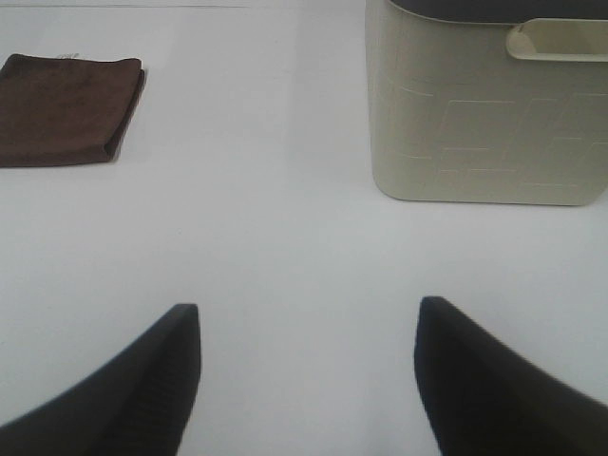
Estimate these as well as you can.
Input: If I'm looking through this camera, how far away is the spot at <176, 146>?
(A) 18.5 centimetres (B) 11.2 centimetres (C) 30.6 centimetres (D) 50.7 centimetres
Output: (D) 50.7 centimetres
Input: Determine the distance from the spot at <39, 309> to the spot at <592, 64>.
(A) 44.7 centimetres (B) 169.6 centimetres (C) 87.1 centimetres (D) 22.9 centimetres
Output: (A) 44.7 centimetres
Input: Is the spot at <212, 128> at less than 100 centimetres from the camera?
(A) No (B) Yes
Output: (B) Yes
